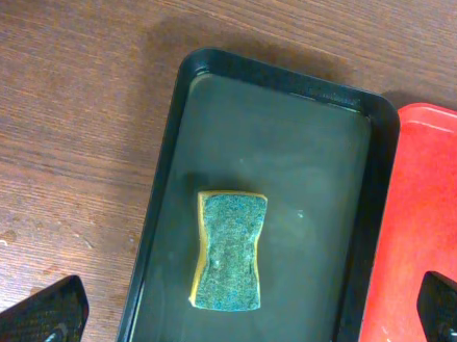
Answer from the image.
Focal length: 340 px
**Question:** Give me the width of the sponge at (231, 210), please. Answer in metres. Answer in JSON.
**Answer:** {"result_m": 0.046}

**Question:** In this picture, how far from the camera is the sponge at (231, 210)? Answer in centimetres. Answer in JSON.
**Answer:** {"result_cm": 27.0}

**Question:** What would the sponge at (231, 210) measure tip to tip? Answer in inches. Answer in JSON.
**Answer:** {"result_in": 3.7}

